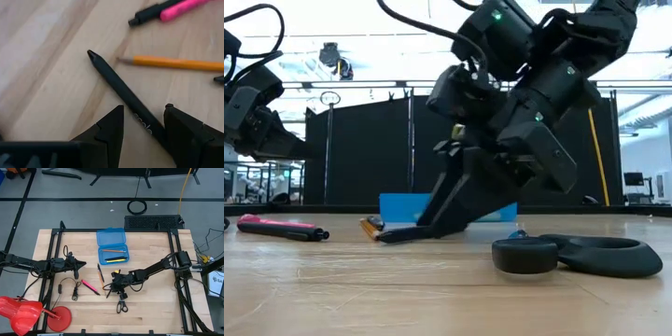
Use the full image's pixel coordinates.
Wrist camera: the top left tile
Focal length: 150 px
<question>Where along the depth axis is the black pen located at (118, 91), counting from the camera?
[A] 0.114 m [B] 0.062 m</question>
<answer>A</answer>
<question>What is the maximum extent of the black pen located at (118, 91)?
[A] 0.044 m [B] 0.090 m</question>
<answer>B</answer>
